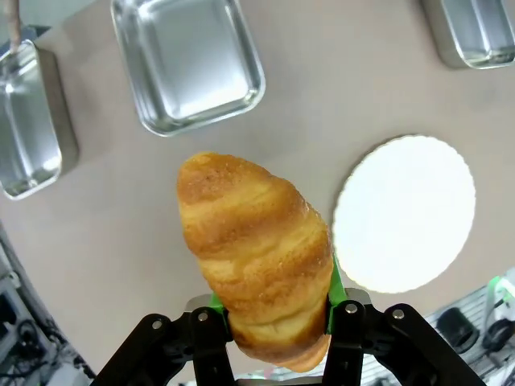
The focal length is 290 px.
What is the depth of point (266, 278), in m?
0.101
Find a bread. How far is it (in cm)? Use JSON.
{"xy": [258, 239], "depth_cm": 10.1}
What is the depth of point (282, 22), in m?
0.292
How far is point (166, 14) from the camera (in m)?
0.285
